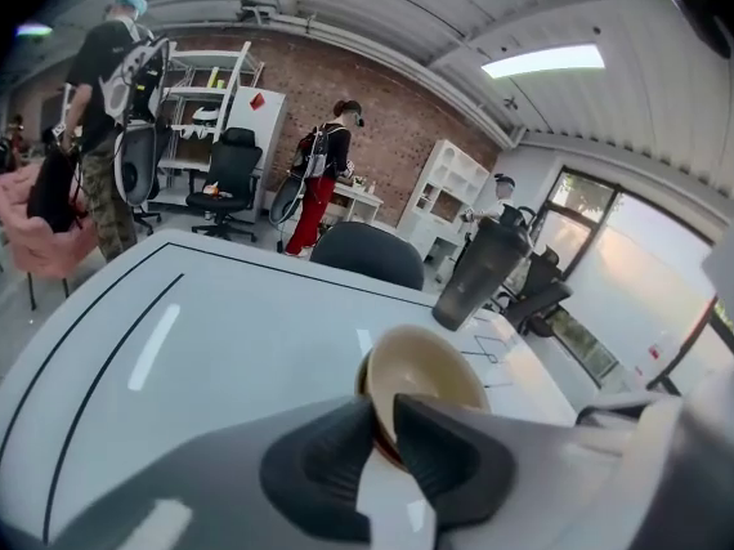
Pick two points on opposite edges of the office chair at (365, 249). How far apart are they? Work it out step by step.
True size ≈ 41.0 cm
Opposite edges: (320, 237), (423, 265)
Size in pixels = √((423 - 320)² + (265 - 237)²) = 107 px
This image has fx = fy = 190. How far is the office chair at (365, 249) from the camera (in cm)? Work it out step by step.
Distance = focal length · true size / size in pixels = 190 · 41.0 / 107 = 72.8 cm
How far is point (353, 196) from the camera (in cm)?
226.4
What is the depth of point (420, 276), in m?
0.77
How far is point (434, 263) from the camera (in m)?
3.43
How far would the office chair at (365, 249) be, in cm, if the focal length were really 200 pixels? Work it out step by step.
Distance = focal length · true size / size in pixels = 200 · 41.0 / 107 = 76.6 cm
